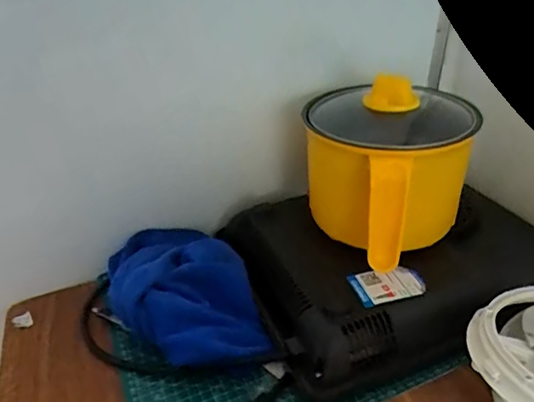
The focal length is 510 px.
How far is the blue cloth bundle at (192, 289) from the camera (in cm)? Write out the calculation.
Opposite edges: (107, 297), (253, 298)
Real span: about 14.9 cm
Apparent span = sqrt((253 - 107)^2 + (298 - 297)^2) = 146 px
Depth = focal length * real span / apparent span = 510 * 14.9 / 146 = 52.0 cm
